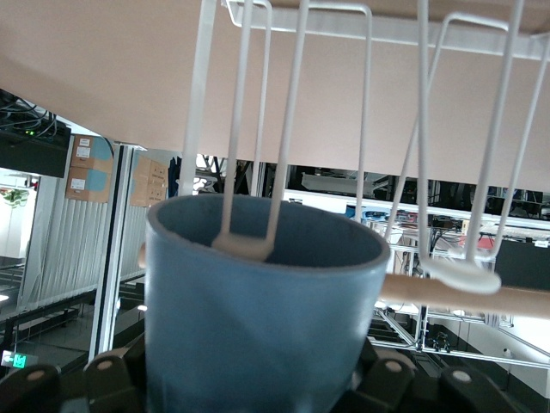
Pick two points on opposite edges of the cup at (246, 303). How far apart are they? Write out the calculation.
Real size ≈ 6.5 cm
Endpoints: (145, 303), (374, 303)
Size in the image = 374 - 145 = 229 px
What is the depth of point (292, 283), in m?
0.076
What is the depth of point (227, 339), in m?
0.081
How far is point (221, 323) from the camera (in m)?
0.080
